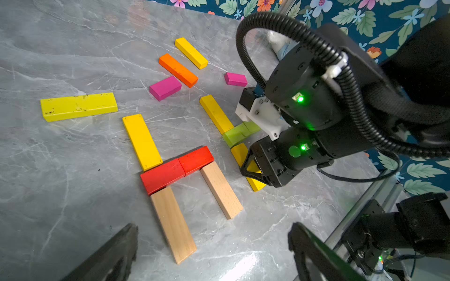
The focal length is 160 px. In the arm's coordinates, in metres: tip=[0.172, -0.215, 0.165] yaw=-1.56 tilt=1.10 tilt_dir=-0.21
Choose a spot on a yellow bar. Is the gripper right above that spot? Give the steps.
Yellow bar: pixel (60, 108)
Going straight down, the gripper lands at: (175, 242)
Offset right in the image: about -0.185 m
Offset up in the image: about 0.150 m
Image right, in the arm's axes = (cos(yaw), sin(yaw)) = (cos(-1.56), sin(-1.56)) = (0.011, -1.000)
Image up, in the arm's axes = (-sin(yaw), cos(yaw)) = (1.000, 0.011)
Move = offset right * image right + offset up * image up = -0.185 * (0.011, -1.000) + 0.150 * (1.000, 0.011) = (0.148, 0.187) m
Target = tip + move = (0.172, -0.215) + (0.148, 0.187) = (0.320, -0.028) m
Distance to move = sqrt(0.148^2 + 0.187^2) = 0.238 m
Lined up (within 0.02 m)? 0.238 >= 0.02, so no
